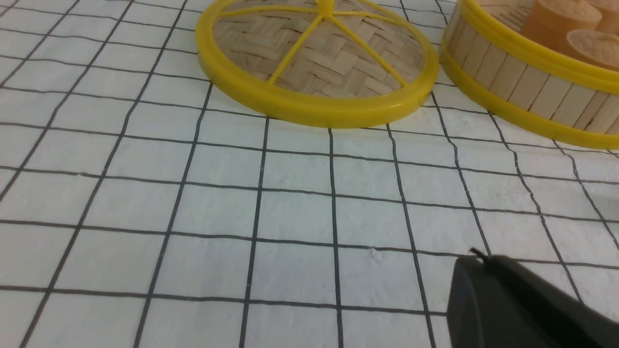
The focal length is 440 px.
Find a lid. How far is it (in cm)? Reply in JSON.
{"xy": [321, 50], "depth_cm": 34.7}
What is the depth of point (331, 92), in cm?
32.6
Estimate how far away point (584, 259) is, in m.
0.273
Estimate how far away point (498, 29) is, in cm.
34.7
